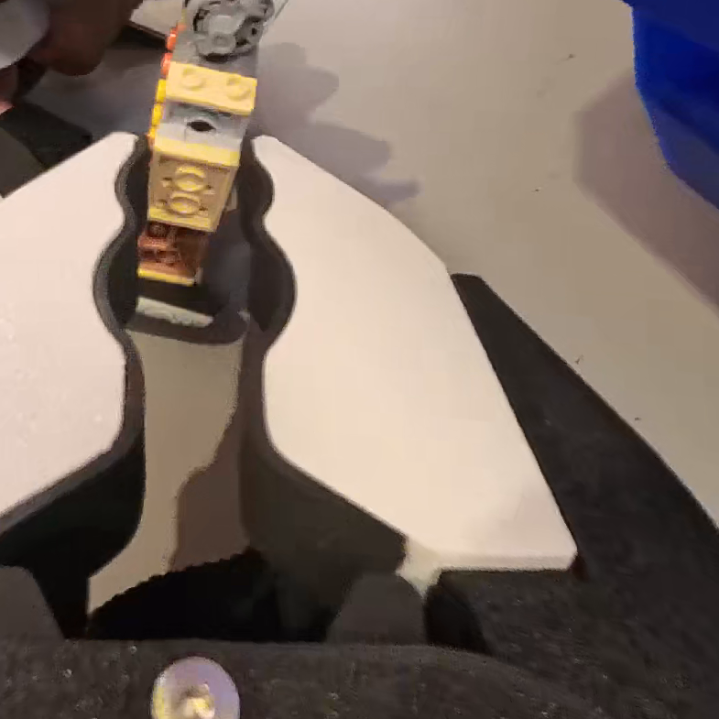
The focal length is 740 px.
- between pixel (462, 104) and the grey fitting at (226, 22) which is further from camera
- Pixel (462, 104).
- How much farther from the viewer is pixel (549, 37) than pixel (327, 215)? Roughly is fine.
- Around 8 cm.
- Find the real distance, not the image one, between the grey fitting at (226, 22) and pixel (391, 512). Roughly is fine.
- Around 9 cm.
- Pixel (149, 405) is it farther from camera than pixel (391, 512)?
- Yes.
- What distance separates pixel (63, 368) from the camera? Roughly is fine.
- Around 8 cm.
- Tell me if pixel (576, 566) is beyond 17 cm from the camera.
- No.
